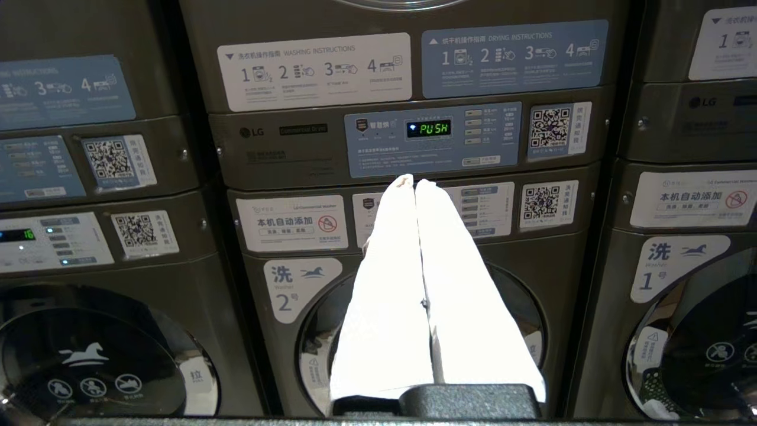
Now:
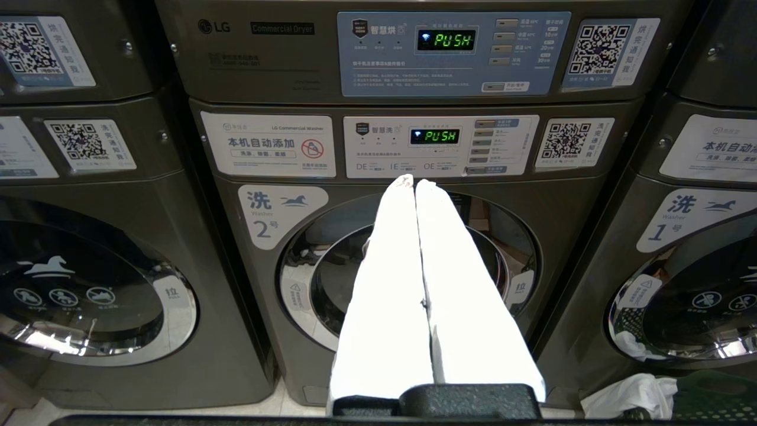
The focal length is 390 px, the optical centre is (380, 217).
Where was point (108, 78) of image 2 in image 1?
[167, 177]
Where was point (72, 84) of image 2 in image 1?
[139, 183]
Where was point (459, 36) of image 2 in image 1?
[439, 125]
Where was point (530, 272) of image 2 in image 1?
[537, 332]
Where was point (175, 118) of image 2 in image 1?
[214, 207]
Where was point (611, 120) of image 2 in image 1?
[576, 182]
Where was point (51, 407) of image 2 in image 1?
out of view
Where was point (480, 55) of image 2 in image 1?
[457, 138]
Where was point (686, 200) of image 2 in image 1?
[662, 248]
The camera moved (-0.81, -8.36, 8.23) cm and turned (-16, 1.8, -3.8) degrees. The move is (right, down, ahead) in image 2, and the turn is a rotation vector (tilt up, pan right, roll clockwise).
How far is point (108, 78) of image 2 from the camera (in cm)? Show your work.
Same point in image 1: (167, 177)
Lens distortion: small
Corrected for the turn = (167, 177) rotated by (16, -1.8, 3.8) degrees = (140, 42)
Disparity in y = 42 - 78 = -36 px
Pixels from centre = 42 - 217 = -175 px
Depth = (focal length * move down - pixels from centre * move ahead) / disparity = (390 * (-8.36) - (-175) * 8.23) / (-36) = (-3260.4 - (-1440.25)) / (-36) = -1820.15 / (-36) = 50.6 cm
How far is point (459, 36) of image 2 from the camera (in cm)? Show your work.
Same point in image 1: (439, 125)
Lens distortion: small
Corrected for the turn = (439, 125) rotated by (16, -1.8, 3.8) degrees = (443, 4)
Disparity in y = 4 - 36 = -32 px
Pixels from centre = 4 - 217 = -213 px
Depth = (focal length * move down - pixels from centre * move ahead) / disparity = (390 * (-8.36) - (-213) * 8.23) / (-32) = (-3260.4 - (-1752.99)) / (-32) = -1507.41 / (-32) = 47.1 cm
